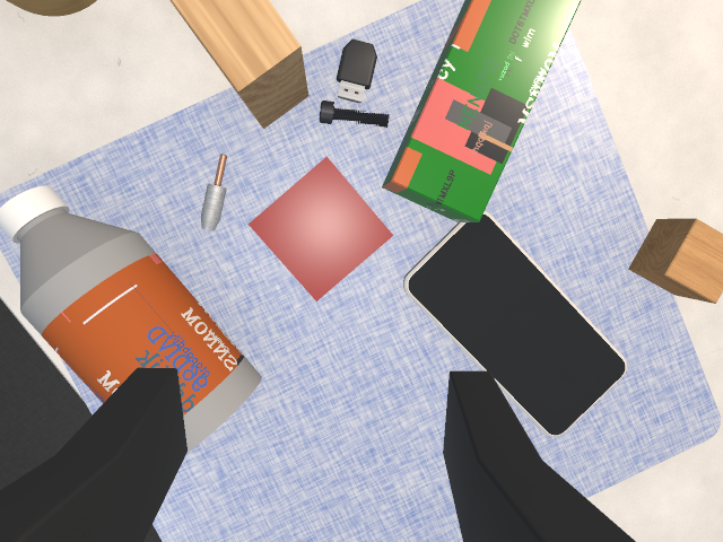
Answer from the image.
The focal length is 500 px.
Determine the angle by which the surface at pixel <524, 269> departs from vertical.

90 degrees

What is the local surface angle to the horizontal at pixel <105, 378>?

22 degrees

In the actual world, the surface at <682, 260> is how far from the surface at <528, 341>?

4in

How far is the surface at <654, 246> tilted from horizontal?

90 degrees

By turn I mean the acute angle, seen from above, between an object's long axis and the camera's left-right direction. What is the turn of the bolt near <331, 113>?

7 degrees

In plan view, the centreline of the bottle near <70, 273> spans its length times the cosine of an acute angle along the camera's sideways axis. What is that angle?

52 degrees

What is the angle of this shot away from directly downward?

7 degrees

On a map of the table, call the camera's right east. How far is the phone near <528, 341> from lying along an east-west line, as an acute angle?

45 degrees

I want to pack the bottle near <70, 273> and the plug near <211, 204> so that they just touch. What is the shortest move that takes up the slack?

1in

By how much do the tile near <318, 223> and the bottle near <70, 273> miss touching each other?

2in

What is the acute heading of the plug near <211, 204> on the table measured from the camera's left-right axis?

77 degrees

